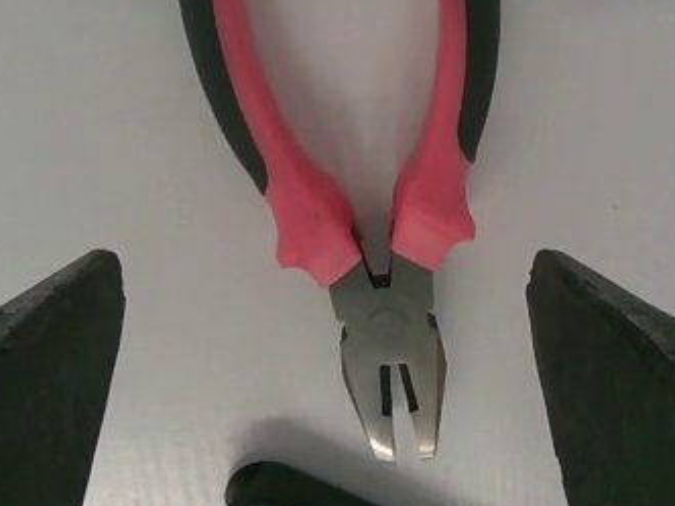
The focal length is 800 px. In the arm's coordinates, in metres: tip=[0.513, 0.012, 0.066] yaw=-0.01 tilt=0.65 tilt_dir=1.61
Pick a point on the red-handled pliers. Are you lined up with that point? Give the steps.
Red-handled pliers: pixel (393, 348)
Where the gripper would land, going straight down: (330, 203)
Gap right in the picture ≈ 0.016 m
Gap up in the picture ≈ -0.038 m
Picture right, in the arm's axes = (cos(yaw), sin(yaw)) = (cos(-0.01), sin(-0.01)) = (1.000, -0.010)
Picture up, in the arm's axes = (-sin(yaw), cos(yaw)) = (0.010, 1.000)
Move = gap right × picture right + gap up × picture up = 0.016 × (1.000, -0.010) + (-0.038) × (0.010, 1.000) = (0.016, -0.038) m
Goal = tip + move = (0.513, 0.012) + (0.016, -0.038) = (0.529, -0.026) m
Distance to move = √(0.016² + (-0.038)²) = 0.041 m
Lined up (within 0.02 m)? 0.041 ≥ 0.02, so no
